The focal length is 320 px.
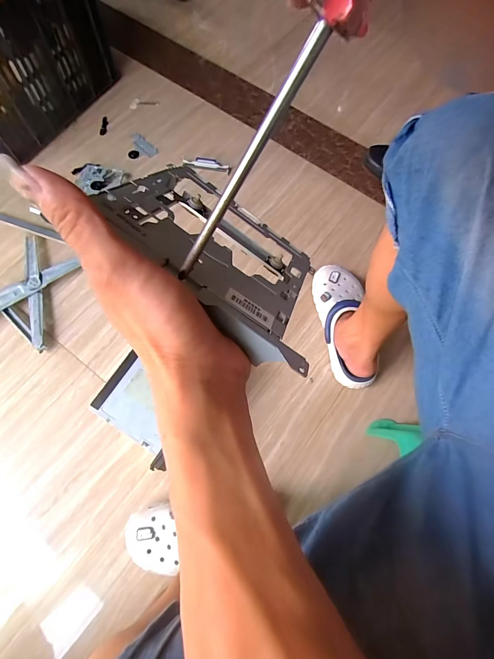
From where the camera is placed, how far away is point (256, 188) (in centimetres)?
90.4

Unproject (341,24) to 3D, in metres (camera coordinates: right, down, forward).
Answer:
(0.028, -0.089, 0.096)

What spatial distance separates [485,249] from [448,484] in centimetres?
20.9

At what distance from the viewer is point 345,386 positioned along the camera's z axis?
0.696 m

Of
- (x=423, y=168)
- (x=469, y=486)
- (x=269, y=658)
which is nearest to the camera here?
(x=269, y=658)

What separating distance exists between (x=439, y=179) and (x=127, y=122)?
3.144 ft

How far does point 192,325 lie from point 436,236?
270mm

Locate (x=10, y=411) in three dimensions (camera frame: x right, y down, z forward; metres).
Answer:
(-0.506, 0.176, 0.657)

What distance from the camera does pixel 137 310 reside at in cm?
14.9

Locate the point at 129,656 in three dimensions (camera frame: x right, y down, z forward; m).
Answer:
(-0.062, 0.173, 0.159)

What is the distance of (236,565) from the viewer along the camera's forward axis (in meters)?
0.131

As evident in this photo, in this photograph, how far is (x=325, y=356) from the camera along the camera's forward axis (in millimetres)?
729

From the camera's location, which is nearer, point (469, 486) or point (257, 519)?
point (257, 519)

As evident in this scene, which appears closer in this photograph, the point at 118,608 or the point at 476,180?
the point at 476,180

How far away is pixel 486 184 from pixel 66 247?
829mm

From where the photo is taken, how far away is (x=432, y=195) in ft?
0.982

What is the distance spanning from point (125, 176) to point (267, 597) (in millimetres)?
974

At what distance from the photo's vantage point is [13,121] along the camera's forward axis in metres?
0.801

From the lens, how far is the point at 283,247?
0.887 ft

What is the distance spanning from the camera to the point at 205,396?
0.505 feet

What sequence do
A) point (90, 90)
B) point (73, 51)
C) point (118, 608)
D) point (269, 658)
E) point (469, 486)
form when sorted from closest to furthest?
point (269, 658), point (469, 486), point (118, 608), point (73, 51), point (90, 90)

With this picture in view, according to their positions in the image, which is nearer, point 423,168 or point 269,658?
point 269,658

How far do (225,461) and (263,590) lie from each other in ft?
0.176
